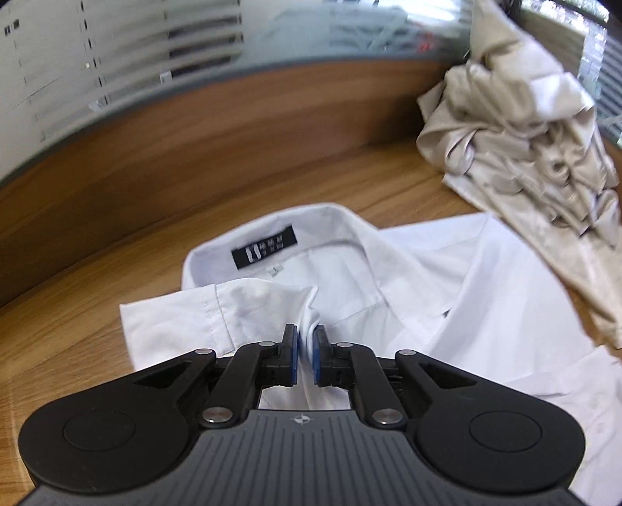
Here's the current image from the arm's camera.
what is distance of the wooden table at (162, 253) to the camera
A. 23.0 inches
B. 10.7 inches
B. 10.7 inches
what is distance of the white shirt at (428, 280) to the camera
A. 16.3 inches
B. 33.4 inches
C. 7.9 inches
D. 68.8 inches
C. 7.9 inches
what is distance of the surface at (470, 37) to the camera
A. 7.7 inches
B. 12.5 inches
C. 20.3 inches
B. 12.5 inches
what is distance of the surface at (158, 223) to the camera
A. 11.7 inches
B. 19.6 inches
A. 11.7 inches
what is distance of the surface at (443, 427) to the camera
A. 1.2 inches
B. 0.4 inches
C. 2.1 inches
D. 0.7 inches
C. 2.1 inches
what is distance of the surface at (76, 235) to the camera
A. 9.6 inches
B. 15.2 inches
A. 9.6 inches
